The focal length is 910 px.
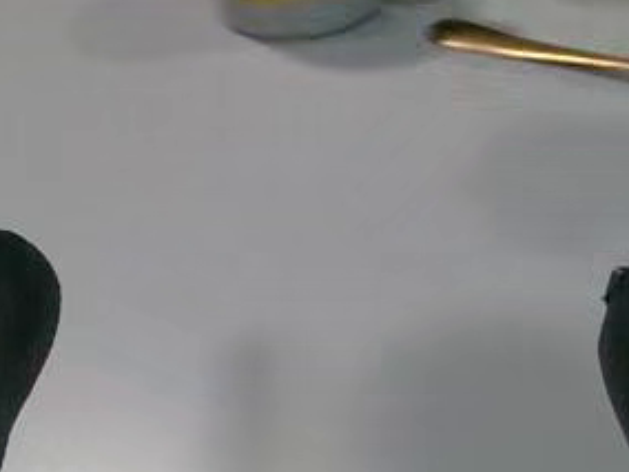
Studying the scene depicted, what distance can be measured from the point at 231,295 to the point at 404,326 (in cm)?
5.0

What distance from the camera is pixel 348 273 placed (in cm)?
26.1

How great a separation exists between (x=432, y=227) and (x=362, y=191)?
0.028m

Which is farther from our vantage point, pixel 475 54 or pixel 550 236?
pixel 475 54

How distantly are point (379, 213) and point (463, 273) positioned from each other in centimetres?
3.6

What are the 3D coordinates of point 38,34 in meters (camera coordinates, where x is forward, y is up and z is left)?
(0.391, 0.090, 0.123)

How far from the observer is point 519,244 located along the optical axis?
0.265 meters

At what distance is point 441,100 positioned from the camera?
12.81 inches

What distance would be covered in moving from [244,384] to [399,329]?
44mm

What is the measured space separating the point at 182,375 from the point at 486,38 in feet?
0.627

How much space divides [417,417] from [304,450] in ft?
0.095

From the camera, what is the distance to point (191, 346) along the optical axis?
0.242m

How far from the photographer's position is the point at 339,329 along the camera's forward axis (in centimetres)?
24.5

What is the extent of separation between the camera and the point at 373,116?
1.055 feet

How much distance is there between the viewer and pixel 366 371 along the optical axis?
0.767 feet

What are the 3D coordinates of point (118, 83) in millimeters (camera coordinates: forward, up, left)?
(354, 61, 79)

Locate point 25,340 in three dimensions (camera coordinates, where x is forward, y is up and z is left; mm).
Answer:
(92, -11, 30)

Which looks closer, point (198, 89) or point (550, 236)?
point (550, 236)

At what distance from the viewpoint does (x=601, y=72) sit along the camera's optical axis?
32.9cm

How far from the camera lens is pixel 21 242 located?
0.306 feet
